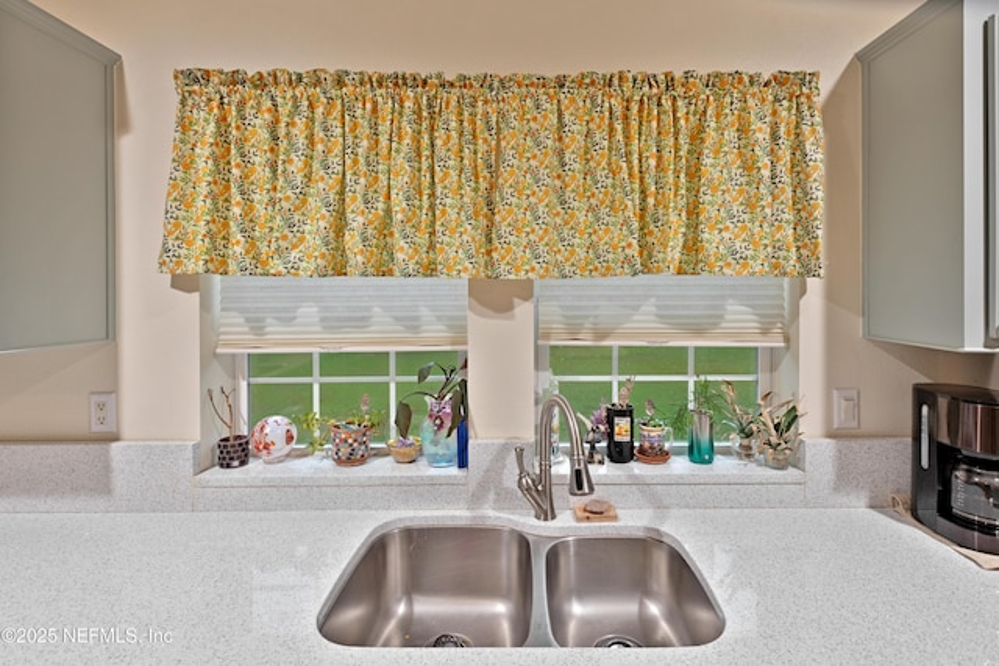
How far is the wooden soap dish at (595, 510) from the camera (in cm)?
147.2
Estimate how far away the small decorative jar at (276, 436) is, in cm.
166.6
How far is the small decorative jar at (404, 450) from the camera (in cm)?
167.8
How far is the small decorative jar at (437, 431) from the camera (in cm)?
164.2
